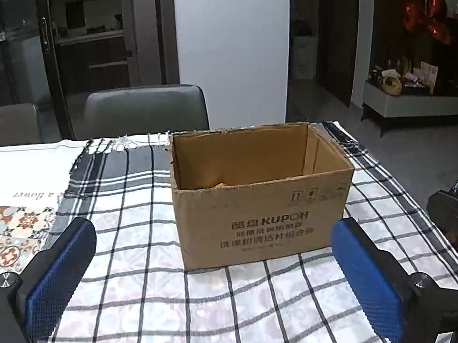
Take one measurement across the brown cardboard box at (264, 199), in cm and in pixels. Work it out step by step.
Real size ≈ 20.4 cm
Edge pixels: (257, 127), (270, 258)
Size in pixels = √((270 − 257)² + (258 − 127)²) = 132 px
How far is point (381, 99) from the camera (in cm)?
214.9
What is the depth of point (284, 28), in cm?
142.0
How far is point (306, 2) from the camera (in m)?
3.274
